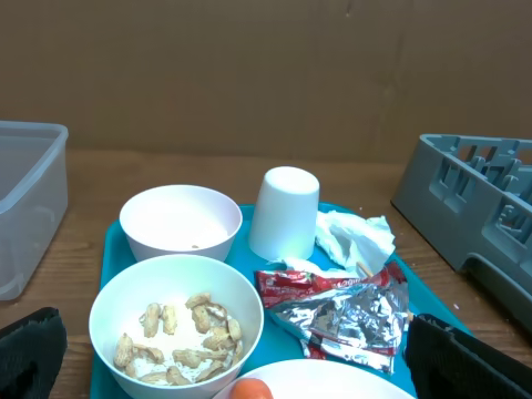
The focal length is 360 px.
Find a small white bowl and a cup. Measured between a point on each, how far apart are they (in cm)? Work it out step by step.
Small white bowl: pixel (181, 220), depth ≈ 40.2 cm
Cup: pixel (282, 237), depth ≈ 36.3 cm
Gap in the image plane ≈ 10.8 cm
Depth gap = 40.2 − 36.3 = 3.9 cm
Straight-line distance = √(gap in the image plane² + depth gap²) = √(10.8² + 3.9²) = 11.5 cm
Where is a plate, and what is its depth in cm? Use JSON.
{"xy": [304, 377], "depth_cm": 24.5}
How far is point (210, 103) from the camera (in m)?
0.577
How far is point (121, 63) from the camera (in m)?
0.532
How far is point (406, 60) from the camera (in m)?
0.576
